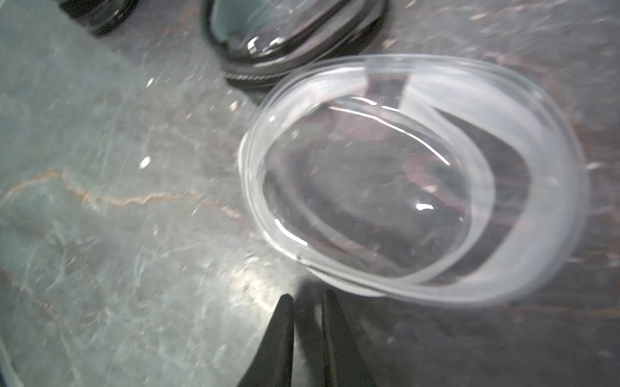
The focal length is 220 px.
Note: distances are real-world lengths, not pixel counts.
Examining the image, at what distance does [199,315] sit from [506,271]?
14.3 cm

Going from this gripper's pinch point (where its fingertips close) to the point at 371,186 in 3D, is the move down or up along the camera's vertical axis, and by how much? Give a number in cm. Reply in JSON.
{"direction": "up", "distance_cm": 5.1}

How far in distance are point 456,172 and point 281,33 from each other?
0.327ft

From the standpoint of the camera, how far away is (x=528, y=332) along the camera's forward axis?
0.08 meters

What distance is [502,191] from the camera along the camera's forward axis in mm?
91

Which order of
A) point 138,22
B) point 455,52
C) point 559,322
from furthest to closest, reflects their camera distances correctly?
point 138,22 → point 455,52 → point 559,322

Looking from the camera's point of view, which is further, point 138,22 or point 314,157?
point 138,22

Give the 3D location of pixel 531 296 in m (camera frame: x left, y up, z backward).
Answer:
(-0.085, -0.039, -0.082)

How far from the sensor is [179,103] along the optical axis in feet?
0.49

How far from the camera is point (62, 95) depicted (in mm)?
191

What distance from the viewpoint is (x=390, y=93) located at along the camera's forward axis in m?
0.11

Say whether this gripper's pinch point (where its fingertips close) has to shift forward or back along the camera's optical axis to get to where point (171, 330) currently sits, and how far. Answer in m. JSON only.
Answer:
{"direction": "forward", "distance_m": 0.023}

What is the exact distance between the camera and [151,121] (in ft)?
0.51

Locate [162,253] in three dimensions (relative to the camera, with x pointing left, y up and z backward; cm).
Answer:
(8.5, -3.7, -13.0)

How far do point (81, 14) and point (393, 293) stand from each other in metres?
0.29

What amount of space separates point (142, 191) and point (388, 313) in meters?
0.16

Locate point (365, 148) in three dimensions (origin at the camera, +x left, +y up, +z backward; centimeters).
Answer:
(-3.1, 1.8, -11.0)

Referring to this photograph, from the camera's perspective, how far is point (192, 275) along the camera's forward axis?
121mm

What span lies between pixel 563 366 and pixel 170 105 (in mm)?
229

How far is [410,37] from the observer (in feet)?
0.38

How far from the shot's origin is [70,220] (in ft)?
0.51

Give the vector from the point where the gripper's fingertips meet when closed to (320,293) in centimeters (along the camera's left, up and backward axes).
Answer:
(-0.7, 0.4, -0.7)

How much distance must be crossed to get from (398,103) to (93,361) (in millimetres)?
219

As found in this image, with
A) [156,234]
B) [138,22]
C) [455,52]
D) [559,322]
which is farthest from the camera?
[138,22]

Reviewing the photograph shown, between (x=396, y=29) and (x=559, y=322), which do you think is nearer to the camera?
(x=559, y=322)

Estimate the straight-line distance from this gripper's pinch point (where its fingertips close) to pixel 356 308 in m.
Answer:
0.02
